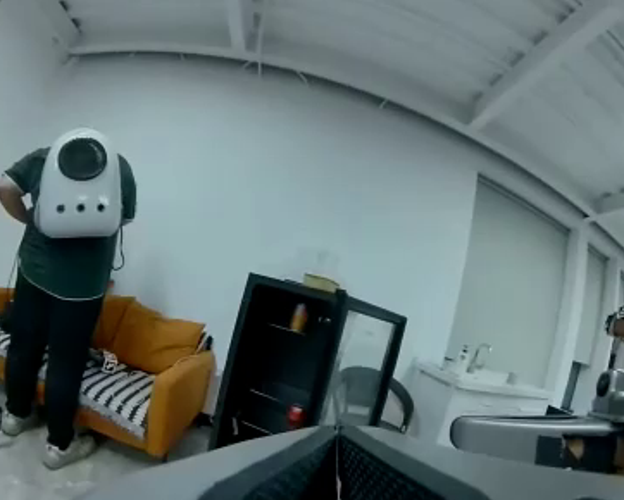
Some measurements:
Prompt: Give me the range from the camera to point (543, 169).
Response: about 199.8 cm

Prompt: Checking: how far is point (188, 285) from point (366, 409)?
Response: about 130.8 cm

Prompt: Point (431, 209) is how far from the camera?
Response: about 189.8 cm

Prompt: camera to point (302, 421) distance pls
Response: about 95.4 cm

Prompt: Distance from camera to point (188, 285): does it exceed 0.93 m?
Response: yep

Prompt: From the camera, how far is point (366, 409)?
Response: about 88.3 cm

